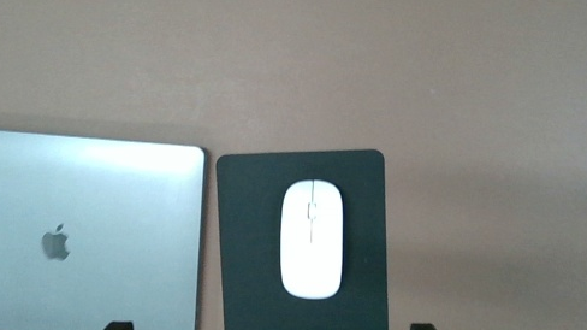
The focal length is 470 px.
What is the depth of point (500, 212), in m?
0.436
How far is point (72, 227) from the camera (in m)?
0.470
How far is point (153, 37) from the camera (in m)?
0.457
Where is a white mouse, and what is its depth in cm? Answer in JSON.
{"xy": [312, 211], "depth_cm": 43.5}
